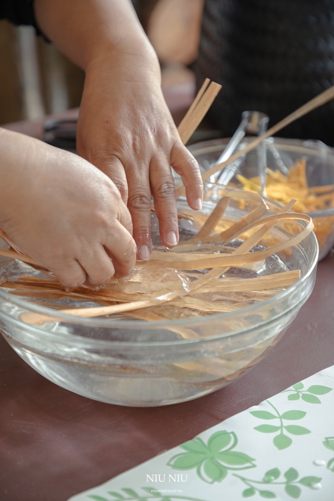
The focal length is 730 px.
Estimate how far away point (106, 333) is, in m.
0.502
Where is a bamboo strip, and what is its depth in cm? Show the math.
Location: (241, 256)
Endpoints: (140, 266), (312, 228)
Span in the image = √((312 - 140)² + (266 - 228)²) = 176 px
Physical span ≈ 14.0 cm
Distance from the camera = focal length · physical span / span in the image = 730 · 14.0 / 176 = 58.1 cm
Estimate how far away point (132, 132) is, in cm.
64.0
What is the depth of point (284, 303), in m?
0.529
